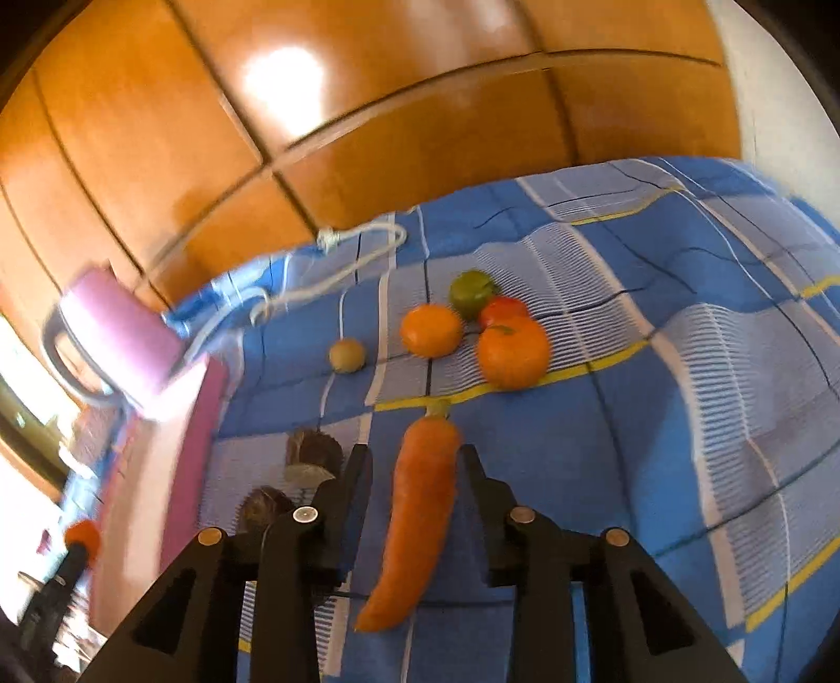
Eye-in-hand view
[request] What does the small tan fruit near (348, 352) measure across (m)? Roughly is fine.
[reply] About 0.03 m across.
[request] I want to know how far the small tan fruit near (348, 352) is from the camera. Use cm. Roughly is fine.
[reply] Roughly 23 cm from the viewpoint.
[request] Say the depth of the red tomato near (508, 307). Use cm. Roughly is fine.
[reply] Approximately 18 cm.
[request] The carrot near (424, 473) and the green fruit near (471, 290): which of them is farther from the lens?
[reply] The more distant is the green fruit.
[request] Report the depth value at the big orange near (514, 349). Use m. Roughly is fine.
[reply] Depth: 0.15 m.
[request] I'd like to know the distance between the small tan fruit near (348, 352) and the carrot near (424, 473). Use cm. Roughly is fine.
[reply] I get 13 cm.
